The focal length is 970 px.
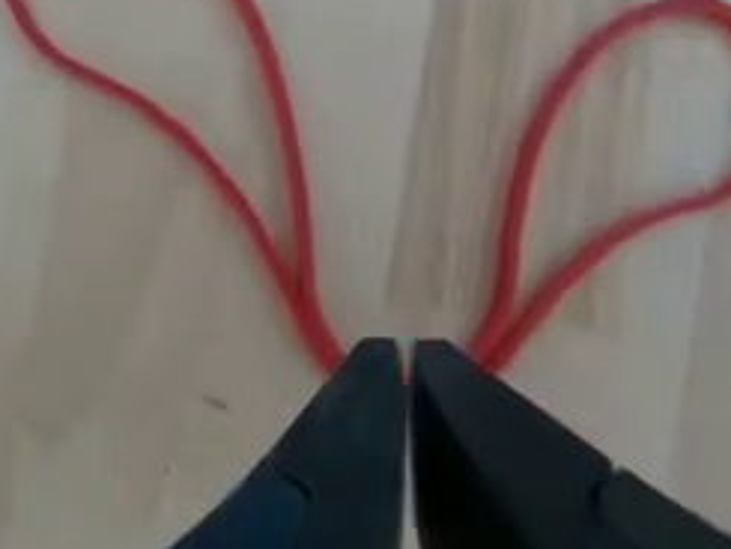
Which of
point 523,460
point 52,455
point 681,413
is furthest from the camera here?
point 681,413

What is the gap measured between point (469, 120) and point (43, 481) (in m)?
0.078

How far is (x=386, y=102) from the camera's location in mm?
136

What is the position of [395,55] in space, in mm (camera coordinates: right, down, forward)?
(4, -31, 136)

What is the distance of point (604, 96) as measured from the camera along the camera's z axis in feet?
0.470

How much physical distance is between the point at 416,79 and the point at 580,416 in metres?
0.055

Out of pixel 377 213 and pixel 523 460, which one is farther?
pixel 377 213

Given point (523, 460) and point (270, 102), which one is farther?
point (270, 102)

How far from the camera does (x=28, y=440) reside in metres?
0.129

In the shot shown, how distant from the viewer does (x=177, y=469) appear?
134mm

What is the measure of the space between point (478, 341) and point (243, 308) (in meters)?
0.034

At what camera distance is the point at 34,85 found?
125mm

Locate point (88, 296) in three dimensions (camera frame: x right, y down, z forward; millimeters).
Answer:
(-38, 3, 129)

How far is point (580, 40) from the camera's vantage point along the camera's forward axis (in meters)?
0.142

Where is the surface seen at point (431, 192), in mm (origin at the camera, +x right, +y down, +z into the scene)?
(9, -12, 139)

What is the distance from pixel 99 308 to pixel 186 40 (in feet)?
0.126

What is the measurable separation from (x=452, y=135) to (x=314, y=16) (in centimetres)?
2.6

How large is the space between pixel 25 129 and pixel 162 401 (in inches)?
1.63

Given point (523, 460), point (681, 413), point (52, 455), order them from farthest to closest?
point (681, 413)
point (52, 455)
point (523, 460)

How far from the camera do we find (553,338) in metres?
0.145

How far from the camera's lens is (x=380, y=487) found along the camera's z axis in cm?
7.2

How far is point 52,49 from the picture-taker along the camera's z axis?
0.411 feet
